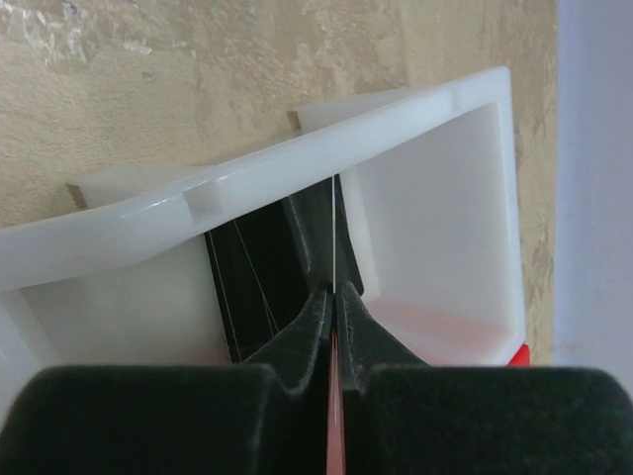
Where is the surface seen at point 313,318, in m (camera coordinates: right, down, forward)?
(-0.001, 0.020, 0.105)

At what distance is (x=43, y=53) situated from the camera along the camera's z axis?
128 mm

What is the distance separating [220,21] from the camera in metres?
0.161

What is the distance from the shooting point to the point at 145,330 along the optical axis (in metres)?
0.155

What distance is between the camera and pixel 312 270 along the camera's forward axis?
0.648ft

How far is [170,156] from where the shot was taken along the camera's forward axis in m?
0.156

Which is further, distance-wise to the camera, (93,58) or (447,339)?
(447,339)

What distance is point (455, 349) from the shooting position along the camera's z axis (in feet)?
0.590

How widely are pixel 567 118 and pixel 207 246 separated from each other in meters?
0.374

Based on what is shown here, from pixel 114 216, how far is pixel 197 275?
9.4 cm

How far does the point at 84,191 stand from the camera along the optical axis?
13.4 centimetres

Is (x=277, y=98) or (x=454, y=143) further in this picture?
(x=277, y=98)

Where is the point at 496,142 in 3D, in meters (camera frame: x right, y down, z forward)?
(0.064, -0.034, 0.151)

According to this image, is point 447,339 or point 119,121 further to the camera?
point 447,339

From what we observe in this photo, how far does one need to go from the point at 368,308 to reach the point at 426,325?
3.4 centimetres

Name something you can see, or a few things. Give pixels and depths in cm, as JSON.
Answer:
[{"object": "white bin", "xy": [207, 198], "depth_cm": 8.2}, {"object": "thin credit card", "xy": [334, 228], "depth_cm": 20.5}]

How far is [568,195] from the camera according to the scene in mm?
412

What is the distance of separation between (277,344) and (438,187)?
113 mm
